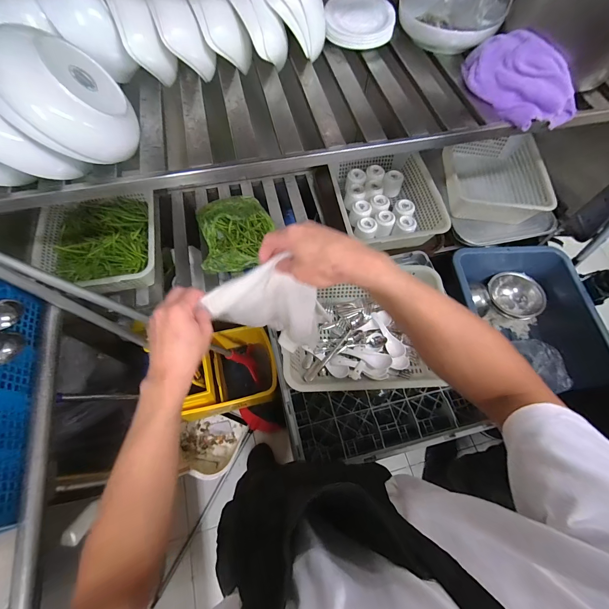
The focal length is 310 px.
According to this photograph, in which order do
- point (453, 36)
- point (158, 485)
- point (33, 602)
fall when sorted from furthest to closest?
point (453, 36), point (33, 602), point (158, 485)

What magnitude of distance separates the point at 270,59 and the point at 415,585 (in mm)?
824

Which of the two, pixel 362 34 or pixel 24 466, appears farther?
pixel 362 34

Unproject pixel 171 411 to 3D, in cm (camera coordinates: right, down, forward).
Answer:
(-15.5, 12.5, 35.9)

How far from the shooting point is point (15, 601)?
43.3 cm

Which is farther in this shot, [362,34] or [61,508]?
[362,34]

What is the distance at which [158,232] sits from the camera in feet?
3.221

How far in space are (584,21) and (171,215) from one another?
1.077m

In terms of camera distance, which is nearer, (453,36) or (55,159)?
(55,159)

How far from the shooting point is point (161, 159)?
53.9 cm

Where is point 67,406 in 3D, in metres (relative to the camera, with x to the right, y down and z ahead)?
(-0.781, 0.335, 1.013)

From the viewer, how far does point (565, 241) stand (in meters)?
1.172

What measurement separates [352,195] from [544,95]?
20.08 inches

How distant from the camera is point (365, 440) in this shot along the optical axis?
80.5cm

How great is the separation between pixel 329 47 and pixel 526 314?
0.959 m

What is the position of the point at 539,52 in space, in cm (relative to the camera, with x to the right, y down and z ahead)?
(43.6, -46.6, 57.0)

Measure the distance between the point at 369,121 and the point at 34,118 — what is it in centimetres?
53.9

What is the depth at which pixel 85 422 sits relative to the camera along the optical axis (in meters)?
1.093

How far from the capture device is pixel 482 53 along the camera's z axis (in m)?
0.613

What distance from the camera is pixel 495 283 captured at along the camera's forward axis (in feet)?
3.550

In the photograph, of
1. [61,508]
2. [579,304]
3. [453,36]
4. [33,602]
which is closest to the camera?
[33,602]

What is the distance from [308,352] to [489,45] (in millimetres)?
749

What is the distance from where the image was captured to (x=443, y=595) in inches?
7.66
